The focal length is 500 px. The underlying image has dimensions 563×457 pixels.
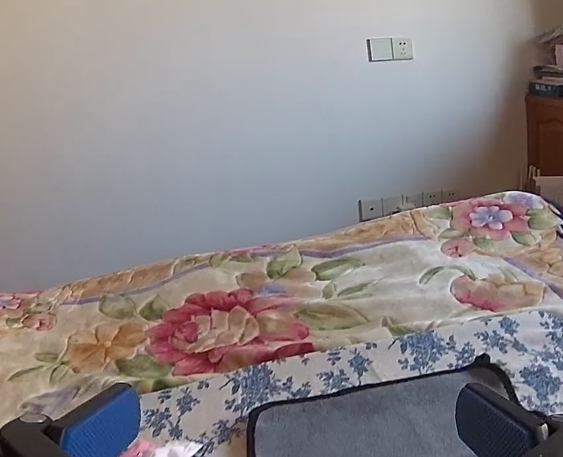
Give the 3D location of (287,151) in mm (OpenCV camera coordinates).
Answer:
(20, -272, 1719)

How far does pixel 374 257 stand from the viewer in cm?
93.4

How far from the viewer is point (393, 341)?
0.626m

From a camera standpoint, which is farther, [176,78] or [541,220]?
[176,78]

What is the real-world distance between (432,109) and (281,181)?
0.624 metres

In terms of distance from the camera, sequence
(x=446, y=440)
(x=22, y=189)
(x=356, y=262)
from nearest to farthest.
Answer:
(x=446, y=440)
(x=356, y=262)
(x=22, y=189)

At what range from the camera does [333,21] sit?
5.277ft

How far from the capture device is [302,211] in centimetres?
178.9

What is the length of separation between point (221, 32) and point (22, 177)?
0.861 metres

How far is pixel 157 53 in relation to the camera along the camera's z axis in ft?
5.103

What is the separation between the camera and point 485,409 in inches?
4.44

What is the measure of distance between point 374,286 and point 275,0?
1.151 metres

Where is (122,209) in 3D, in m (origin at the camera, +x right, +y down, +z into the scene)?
(-0.565, -0.074, 1.687)

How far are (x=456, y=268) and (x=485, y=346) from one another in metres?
0.278

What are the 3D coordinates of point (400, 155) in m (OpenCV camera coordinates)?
(0.437, -0.276, 1.776)

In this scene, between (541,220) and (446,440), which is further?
(541,220)

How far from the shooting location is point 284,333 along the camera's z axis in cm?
74.0

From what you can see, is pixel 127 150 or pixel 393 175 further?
pixel 393 175

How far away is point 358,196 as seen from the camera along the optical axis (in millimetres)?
1800

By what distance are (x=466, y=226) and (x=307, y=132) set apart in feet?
2.735

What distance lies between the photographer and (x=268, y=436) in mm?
479

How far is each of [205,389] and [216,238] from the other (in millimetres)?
1194

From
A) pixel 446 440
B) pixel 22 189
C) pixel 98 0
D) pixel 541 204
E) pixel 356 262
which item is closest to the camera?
pixel 446 440
